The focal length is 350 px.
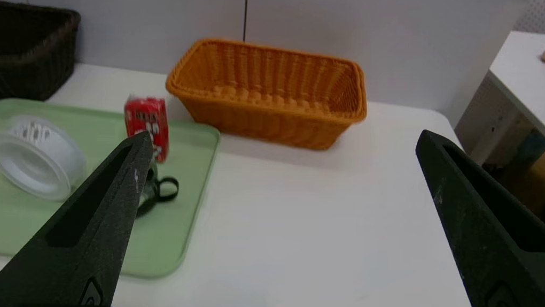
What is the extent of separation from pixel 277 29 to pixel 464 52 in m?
0.324

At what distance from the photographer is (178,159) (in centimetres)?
49.4

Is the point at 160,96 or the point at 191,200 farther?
the point at 160,96

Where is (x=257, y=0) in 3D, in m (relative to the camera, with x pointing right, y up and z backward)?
(-0.026, 0.254, -0.576)

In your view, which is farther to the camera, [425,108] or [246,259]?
[425,108]

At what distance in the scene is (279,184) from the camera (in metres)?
0.483

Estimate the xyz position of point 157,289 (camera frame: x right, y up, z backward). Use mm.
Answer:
(-119, -140, -348)

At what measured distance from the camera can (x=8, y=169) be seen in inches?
15.30

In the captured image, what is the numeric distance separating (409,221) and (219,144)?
0.283m

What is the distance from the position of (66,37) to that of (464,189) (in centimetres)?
65.7

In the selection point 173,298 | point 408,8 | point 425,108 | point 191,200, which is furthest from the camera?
point 425,108

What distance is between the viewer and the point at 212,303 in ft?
1.134

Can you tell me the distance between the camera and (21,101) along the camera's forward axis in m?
0.540

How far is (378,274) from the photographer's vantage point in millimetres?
396

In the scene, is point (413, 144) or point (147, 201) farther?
point (413, 144)

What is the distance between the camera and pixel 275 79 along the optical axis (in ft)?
2.089

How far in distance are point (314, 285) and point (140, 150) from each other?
318mm

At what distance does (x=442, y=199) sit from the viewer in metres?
0.105

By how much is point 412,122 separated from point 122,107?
0.513 meters

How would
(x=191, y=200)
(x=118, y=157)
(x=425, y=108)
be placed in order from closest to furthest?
(x=118, y=157) < (x=191, y=200) < (x=425, y=108)

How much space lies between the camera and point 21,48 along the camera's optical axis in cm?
64.0

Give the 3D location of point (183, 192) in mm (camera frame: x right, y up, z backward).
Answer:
(-117, -51, -450)

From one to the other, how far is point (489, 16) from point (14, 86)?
2.496 feet
